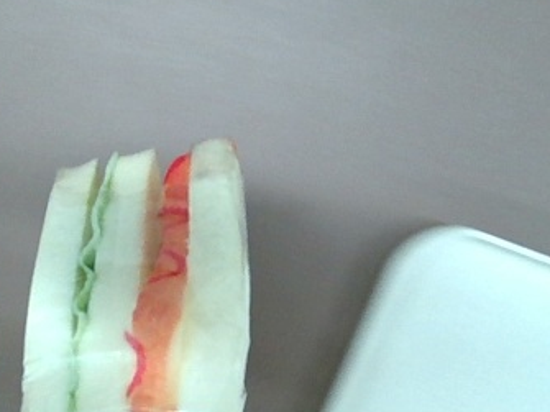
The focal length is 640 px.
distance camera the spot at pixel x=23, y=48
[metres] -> Roughly 0.302 m.
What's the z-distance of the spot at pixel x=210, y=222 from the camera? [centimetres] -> About 15.1 cm from the camera.
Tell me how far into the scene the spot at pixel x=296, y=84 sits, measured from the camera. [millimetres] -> The depth is 315 mm.
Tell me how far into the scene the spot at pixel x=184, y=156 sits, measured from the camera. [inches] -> Roughly 6.6 in from the viewpoint.
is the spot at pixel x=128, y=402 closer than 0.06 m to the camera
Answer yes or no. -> no
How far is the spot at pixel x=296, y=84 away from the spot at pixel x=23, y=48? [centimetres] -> That's roughly 13.4 cm.
